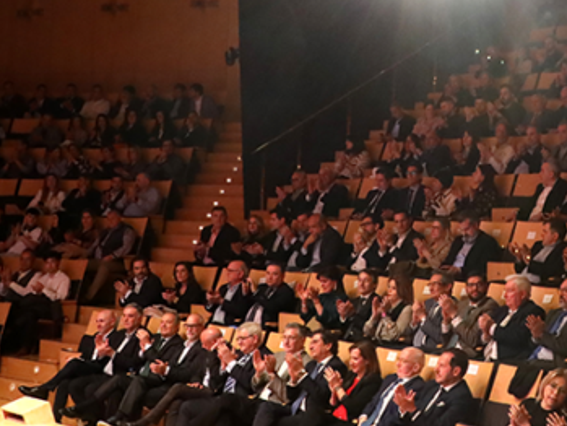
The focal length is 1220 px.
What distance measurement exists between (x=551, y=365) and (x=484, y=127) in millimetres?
4301

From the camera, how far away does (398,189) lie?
29.8ft

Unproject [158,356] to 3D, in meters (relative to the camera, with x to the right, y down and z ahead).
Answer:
(-0.80, 0.95, 8.34)

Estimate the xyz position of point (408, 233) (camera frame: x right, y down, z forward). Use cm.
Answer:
(86, 14, 838)

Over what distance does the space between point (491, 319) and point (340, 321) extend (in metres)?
1.58

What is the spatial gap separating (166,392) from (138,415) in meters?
0.41

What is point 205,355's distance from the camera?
25.8 ft

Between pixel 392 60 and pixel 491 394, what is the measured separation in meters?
5.75

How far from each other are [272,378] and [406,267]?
109 cm

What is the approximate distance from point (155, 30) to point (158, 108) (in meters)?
1.65

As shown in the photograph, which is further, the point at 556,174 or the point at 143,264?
the point at 143,264

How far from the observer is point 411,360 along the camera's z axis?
6.13m

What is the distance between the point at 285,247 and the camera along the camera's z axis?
30.7ft

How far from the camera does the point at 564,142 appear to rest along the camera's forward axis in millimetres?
8342

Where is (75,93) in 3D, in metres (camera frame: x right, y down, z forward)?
(-2.24, -1.32, 14.02)

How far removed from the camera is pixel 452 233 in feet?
26.0

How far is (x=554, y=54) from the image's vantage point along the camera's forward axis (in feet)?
34.3

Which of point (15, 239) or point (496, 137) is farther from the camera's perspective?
point (15, 239)

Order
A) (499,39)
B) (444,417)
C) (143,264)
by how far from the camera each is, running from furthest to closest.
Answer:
(499,39)
(143,264)
(444,417)

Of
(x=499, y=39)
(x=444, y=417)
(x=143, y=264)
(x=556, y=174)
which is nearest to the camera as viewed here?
(x=444, y=417)

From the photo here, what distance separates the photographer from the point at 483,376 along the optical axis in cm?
599

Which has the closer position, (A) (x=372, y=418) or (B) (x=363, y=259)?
(A) (x=372, y=418)

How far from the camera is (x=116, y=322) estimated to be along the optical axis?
29.9ft
